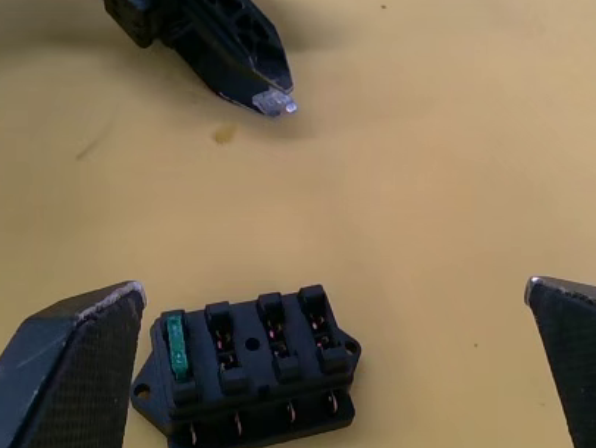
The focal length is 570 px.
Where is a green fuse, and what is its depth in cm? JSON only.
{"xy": [178, 357], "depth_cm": 17.4}
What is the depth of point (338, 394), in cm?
19.7
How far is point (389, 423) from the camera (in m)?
0.200
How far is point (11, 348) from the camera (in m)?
0.071
